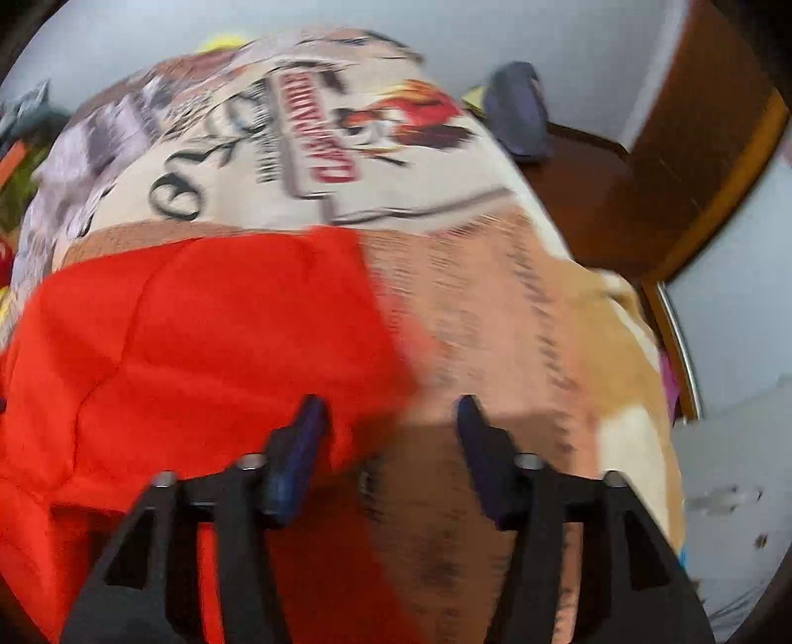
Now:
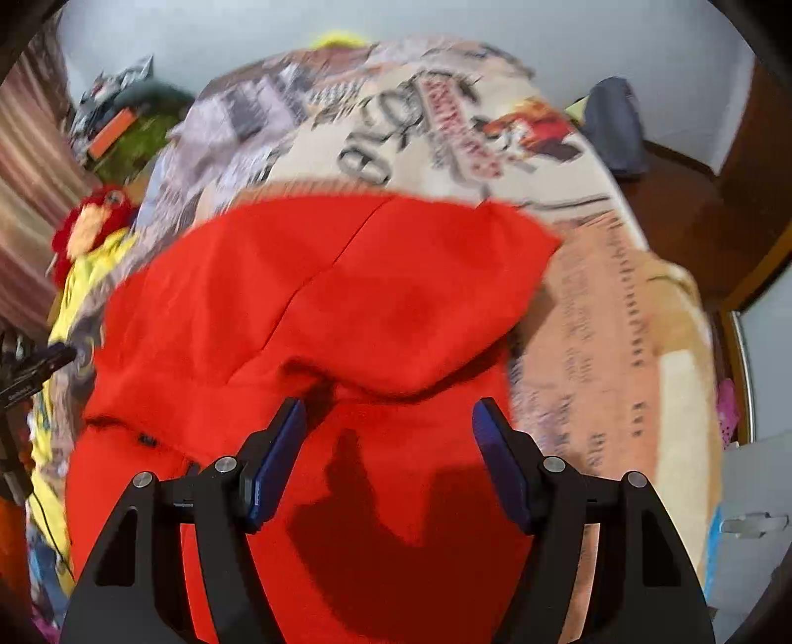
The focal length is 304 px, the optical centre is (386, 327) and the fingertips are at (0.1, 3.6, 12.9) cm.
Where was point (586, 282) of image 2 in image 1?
[482, 313]
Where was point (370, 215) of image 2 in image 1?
[159, 273]
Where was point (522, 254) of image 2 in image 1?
[361, 292]
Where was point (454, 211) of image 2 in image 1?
[268, 243]
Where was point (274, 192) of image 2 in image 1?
[89, 248]
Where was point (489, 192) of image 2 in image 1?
[335, 205]
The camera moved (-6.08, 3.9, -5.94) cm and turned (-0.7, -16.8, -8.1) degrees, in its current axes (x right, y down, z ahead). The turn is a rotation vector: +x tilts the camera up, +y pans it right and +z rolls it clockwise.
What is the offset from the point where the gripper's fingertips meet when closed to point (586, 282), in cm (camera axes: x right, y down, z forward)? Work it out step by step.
Same point in image 1: (482, 313)
Lens distortion: too large to triangulate
Depth by eye ≈ 18.7 cm
Right of the camera ≈ 14.8 cm
Down from the camera ≈ -3.3 cm
From the fingertips = (right, down, depth) − fingertips = (14.8, -3.3, 18.7) − (0.1, 3.6, 12.9) = (14.7, -6.9, 5.8) cm
Between the fingers? no
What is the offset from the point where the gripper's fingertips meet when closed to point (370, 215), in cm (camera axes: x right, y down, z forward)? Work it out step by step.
Same point in image 1: (159, 273)
Lens distortion: too large to triangulate
Depth by eye ≈ 20.9 cm
Right of the camera ≈ -1.2 cm
Down from the camera ≈ -8.1 cm
From the fingertips = (right, down, depth) − fingertips = (-1.2, -8.1, 20.9) − (0.1, 3.6, 12.9) = (-1.3, -11.7, 8.0) cm
Between the fingers? no
